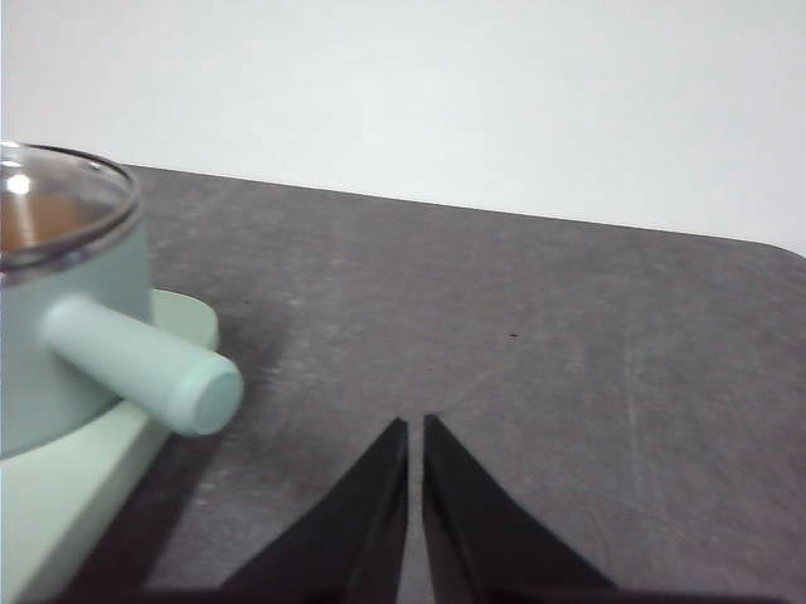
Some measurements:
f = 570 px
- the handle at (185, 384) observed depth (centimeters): 20.1
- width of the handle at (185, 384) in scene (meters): 0.027
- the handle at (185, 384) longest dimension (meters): 0.087
